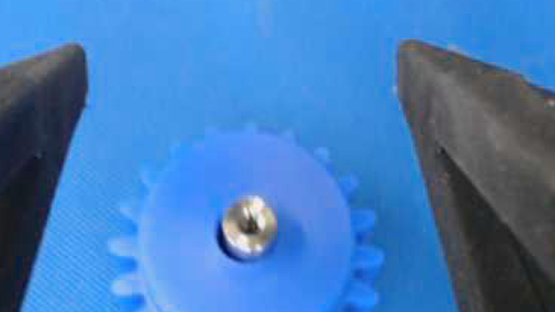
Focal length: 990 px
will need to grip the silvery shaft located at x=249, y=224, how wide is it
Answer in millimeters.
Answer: 12 millimeters.
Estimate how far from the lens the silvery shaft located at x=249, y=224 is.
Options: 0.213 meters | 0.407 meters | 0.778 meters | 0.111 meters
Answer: 0.213 meters
